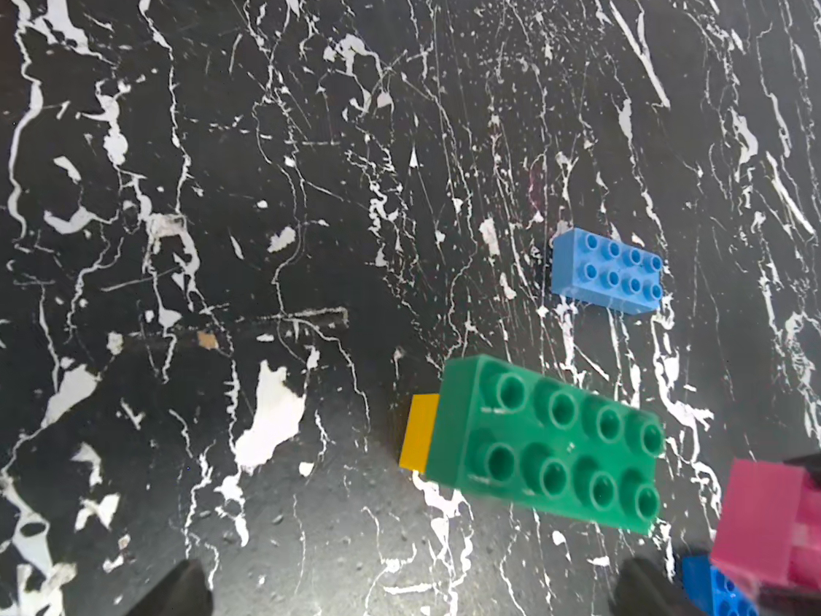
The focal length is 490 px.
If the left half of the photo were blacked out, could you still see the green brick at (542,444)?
yes
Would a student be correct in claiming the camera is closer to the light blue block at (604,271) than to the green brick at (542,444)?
no
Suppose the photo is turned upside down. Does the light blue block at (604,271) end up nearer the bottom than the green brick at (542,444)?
yes
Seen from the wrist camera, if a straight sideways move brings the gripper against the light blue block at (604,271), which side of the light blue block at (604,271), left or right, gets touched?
left
